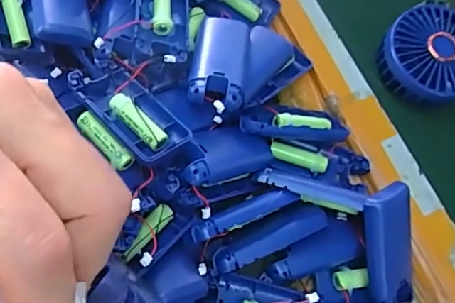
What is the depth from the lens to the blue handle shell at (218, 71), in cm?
38.8
